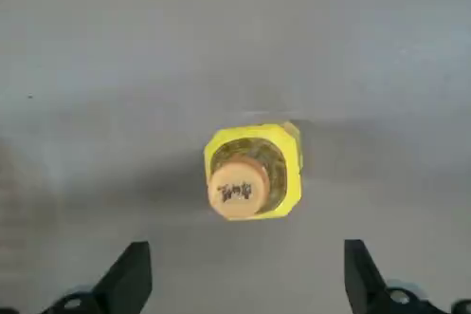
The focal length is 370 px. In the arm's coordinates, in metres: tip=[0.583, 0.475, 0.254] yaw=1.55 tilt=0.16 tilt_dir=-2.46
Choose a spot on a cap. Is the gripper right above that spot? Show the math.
Cap: at (239, 188)
Where the gripper would land: (264, 216)
Error right in the image ≈ -0.010 m
Error up in the image ≈ 0.020 m
Image right, in the arm's axes = (cos(yaw), sin(yaw)) = (cos(1.55), sin(1.55)) = (0.021, 1.000)
Image up, in the arm's axes = (-sin(yaw), cos(yaw)) = (-1.000, 0.021)
Move = error right · image right + error up · image up = -0.010 · (0.021, 1.000) + 0.020 · (-1.000, 0.021) = (-0.020, -0.010) m
New position = tip + move = (0.583, 0.475) + (-0.020, -0.010) = (0.563, 0.465) m
Distance to move = √((-0.020)² + (-0.010)²) = 0.022 m
Lined up (within 0.02 m)? 0.022 ≥ 0.02, so no
